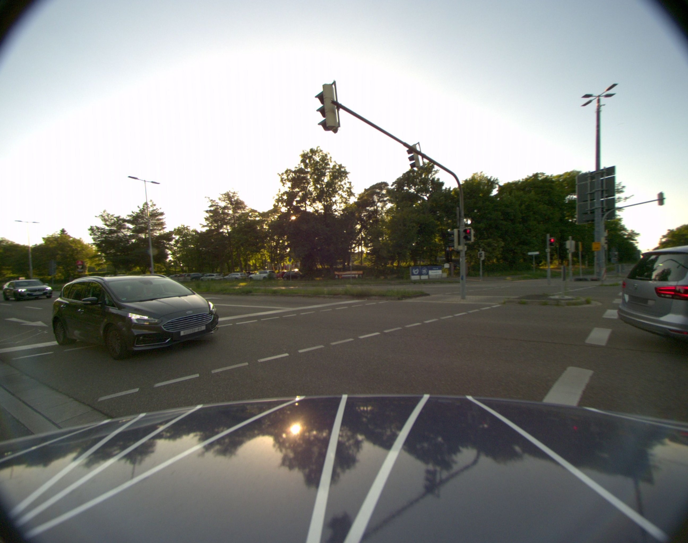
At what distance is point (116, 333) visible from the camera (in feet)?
14.5

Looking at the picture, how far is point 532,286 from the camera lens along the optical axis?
16.7 m

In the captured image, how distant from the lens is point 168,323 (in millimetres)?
4707

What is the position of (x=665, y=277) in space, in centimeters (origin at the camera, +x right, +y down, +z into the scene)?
(447, 4, 337)

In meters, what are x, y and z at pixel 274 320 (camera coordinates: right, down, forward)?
(-2.45, 1.58, 8.33)

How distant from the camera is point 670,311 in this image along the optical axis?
3.33 metres

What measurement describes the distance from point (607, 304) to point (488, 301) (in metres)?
6.83

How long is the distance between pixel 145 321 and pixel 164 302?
1163 mm

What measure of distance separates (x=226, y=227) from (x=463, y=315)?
5873cm

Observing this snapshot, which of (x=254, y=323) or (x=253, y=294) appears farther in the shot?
(x=253, y=294)

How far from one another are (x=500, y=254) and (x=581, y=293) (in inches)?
1368

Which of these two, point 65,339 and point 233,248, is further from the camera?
point 233,248

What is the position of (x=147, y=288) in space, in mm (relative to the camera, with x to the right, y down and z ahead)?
(-4881, 356, 5962)

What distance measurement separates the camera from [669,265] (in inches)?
138

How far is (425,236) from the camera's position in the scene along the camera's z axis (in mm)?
32644

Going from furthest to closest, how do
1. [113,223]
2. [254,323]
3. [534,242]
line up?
[113,223]
[534,242]
[254,323]

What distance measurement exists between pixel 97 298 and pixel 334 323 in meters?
5.47

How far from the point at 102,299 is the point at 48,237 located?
306 feet

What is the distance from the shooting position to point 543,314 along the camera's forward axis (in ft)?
25.3

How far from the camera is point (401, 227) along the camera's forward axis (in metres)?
29.8

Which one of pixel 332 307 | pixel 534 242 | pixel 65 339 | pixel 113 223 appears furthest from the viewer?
pixel 113 223

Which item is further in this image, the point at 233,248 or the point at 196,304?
the point at 233,248

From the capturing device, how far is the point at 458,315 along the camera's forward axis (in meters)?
7.84
